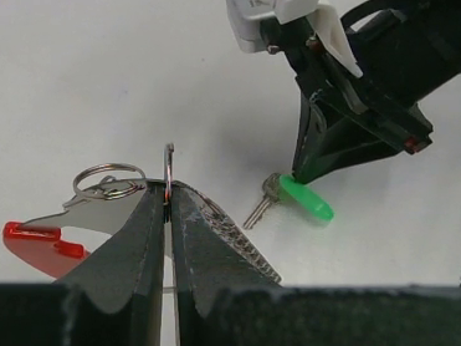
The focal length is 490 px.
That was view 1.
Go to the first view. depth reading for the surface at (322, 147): 33.6 centimetres
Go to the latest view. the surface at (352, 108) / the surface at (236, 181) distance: 13.1 centimetres
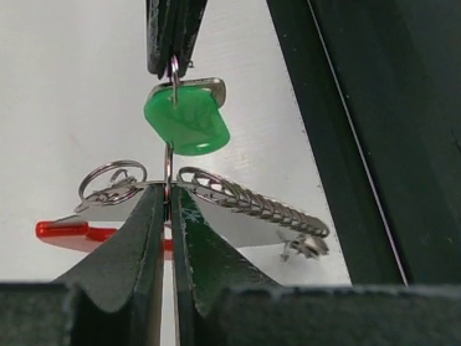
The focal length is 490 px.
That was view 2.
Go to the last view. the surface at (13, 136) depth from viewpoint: 40.6 centimetres
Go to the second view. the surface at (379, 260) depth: 35.4 centimetres
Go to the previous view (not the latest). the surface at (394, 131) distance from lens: 30.7 centimetres
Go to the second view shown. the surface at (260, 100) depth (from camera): 39.8 centimetres
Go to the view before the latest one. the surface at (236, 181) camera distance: 39.2 centimetres
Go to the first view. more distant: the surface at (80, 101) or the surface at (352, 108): the surface at (80, 101)
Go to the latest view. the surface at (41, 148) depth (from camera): 39.9 centimetres
